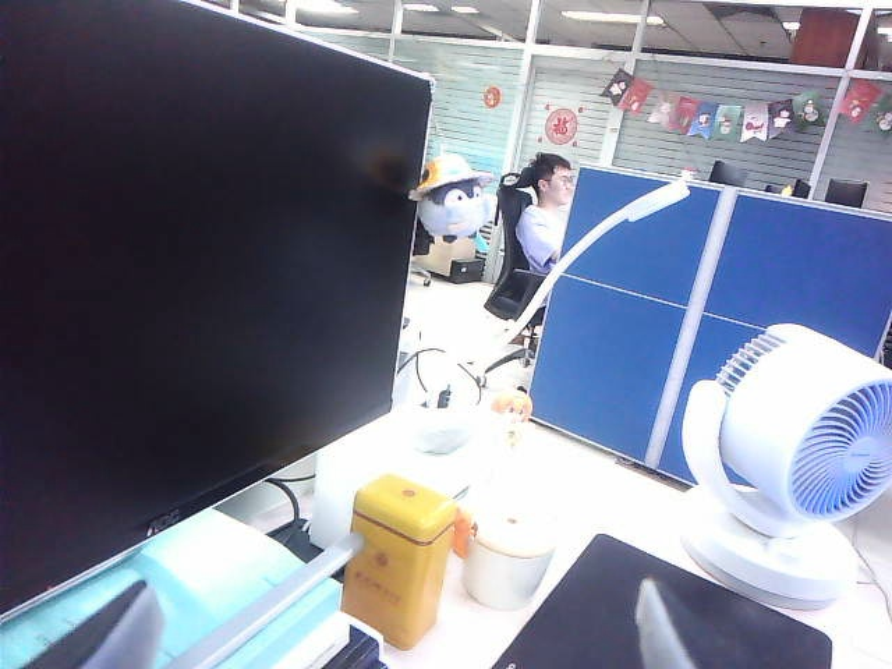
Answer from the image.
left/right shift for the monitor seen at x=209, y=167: 0.138 meters left
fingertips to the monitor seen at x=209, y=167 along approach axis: 0.304 meters
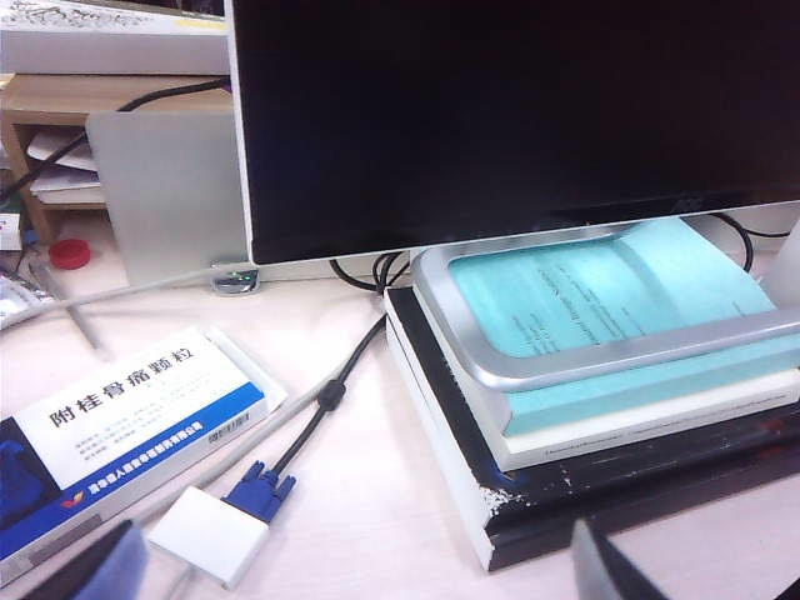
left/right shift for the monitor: 0.004 meters right
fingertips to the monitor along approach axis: 0.195 meters
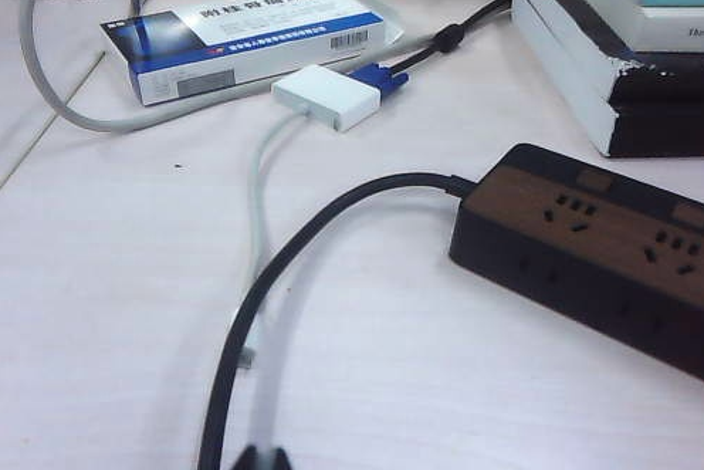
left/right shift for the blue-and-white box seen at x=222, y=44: 0.066 meters left
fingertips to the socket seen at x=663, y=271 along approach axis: 0.145 meters
